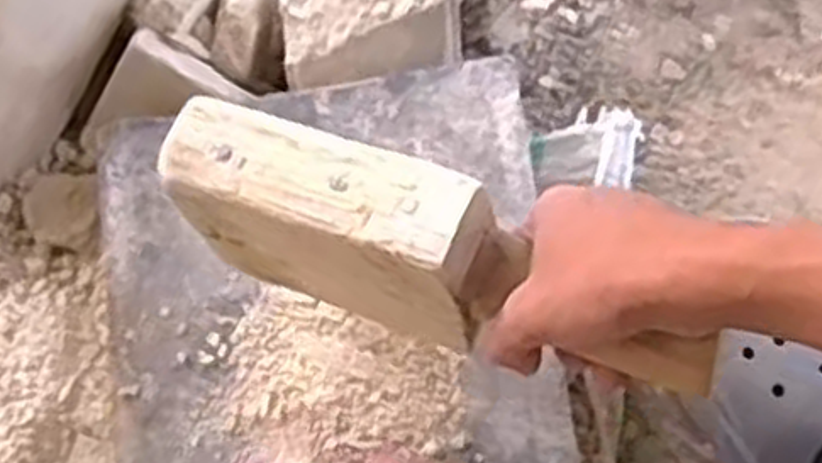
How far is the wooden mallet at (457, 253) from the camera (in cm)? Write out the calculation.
Edges: (160, 149), (713, 374)
Real span ≈ 26.9 cm
Span in pixels = √((713 - 160)² + (374 - 149)²) = 597 px
Focal length ≈ 1190 px
Distance from the camera = focal length × real span / span in pixels = 1190 × 26.9 / 597 = 53.6 cm
